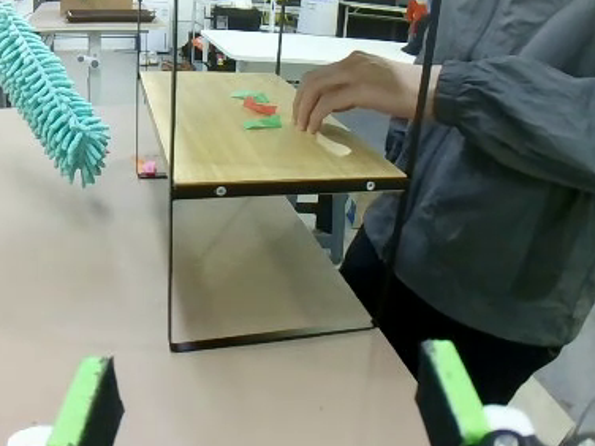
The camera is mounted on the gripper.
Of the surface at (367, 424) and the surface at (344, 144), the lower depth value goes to the surface at (367, 424).
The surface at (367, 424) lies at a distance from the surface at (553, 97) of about 12.3 inches.
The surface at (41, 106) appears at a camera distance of 25.4 inches.
